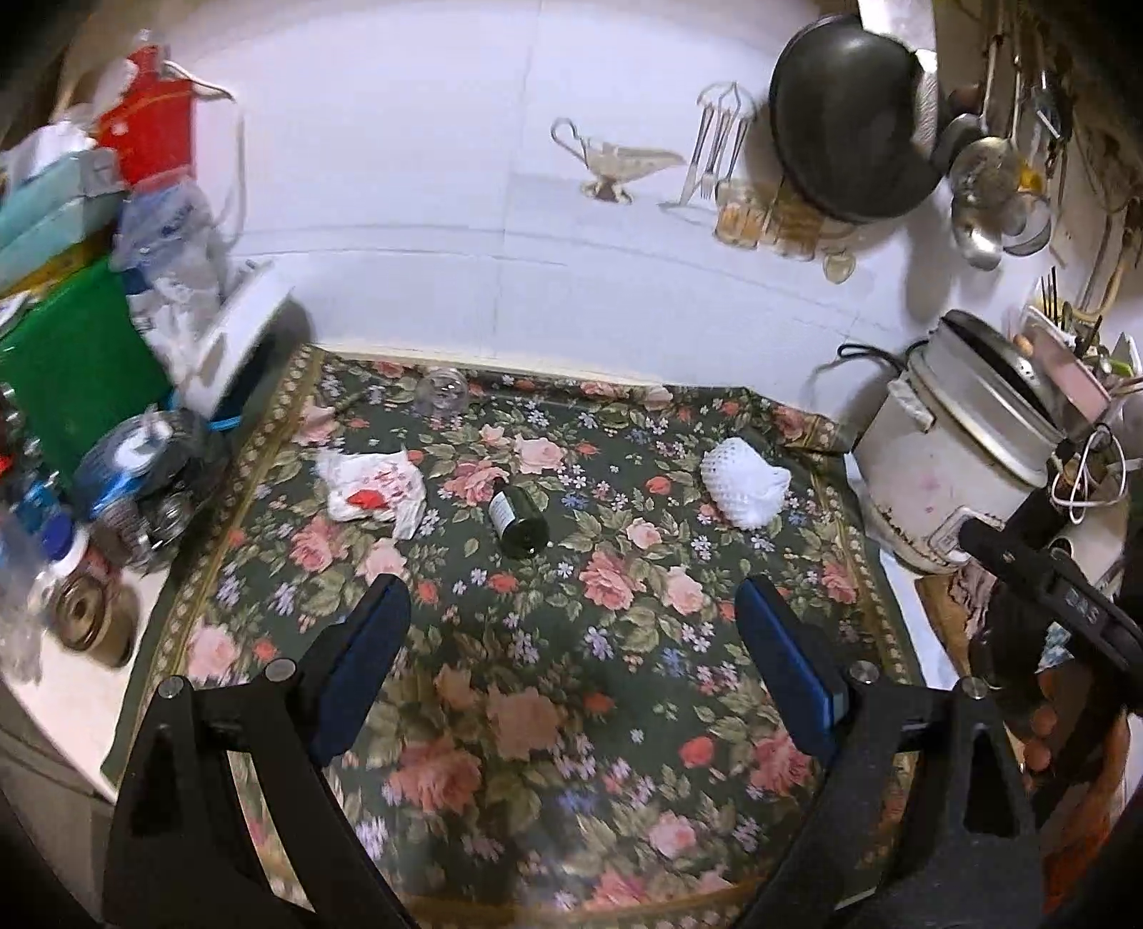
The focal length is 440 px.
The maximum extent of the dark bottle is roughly 0.074 m.
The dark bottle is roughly 0.040 m across.
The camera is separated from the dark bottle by 0.354 m.
